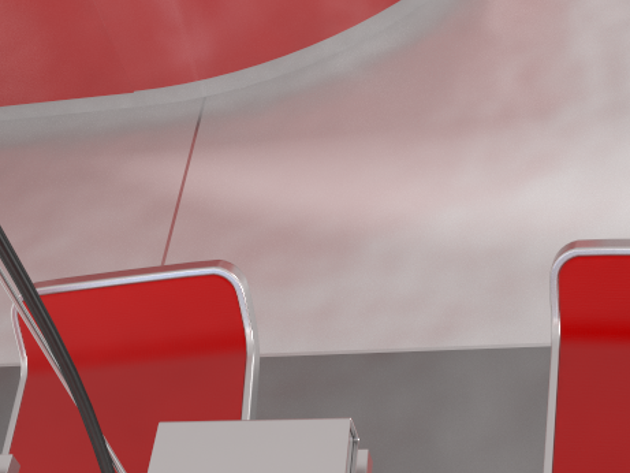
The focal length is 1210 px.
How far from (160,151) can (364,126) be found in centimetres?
59

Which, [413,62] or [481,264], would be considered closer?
[481,264]

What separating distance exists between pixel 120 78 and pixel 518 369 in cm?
147

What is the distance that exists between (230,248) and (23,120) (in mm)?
960

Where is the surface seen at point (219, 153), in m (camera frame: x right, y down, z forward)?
(-0.27, -0.23, 3.38)

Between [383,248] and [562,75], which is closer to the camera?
[383,248]

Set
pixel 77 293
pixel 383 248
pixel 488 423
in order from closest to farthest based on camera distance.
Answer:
1. pixel 77 293
2. pixel 488 423
3. pixel 383 248

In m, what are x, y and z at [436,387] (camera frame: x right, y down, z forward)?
(0.26, 0.33, 2.70)

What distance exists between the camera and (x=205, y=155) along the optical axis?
3388 millimetres

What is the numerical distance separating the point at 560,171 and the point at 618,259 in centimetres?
132

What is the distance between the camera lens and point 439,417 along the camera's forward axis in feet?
8.70

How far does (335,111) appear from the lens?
11.1ft

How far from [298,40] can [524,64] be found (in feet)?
2.08

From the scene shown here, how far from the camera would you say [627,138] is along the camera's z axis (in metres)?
3.07

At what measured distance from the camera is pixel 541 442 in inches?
101

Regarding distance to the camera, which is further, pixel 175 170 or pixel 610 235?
pixel 175 170

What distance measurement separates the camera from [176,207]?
3.27 metres

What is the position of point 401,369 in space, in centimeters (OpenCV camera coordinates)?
(19, 30, 276)

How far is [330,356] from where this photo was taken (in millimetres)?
2825

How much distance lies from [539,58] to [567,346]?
1.69 meters

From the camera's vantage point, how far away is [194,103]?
3553 mm

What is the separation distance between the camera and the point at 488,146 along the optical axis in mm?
3161

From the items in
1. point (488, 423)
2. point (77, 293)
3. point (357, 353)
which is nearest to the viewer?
point (77, 293)
